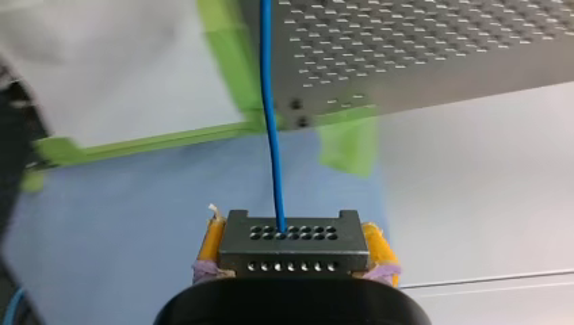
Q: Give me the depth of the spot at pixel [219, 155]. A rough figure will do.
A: 0.61 metres
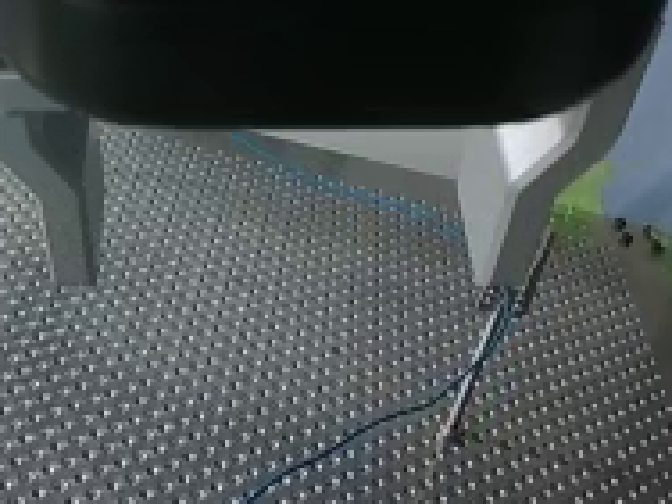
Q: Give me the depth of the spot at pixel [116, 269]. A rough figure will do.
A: 0.82 metres
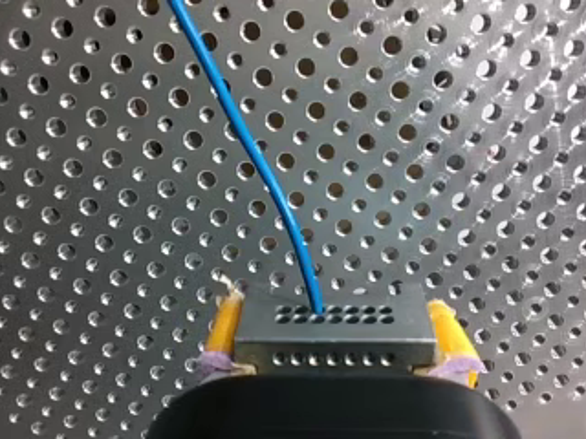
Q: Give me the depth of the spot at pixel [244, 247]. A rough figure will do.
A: 0.29 metres
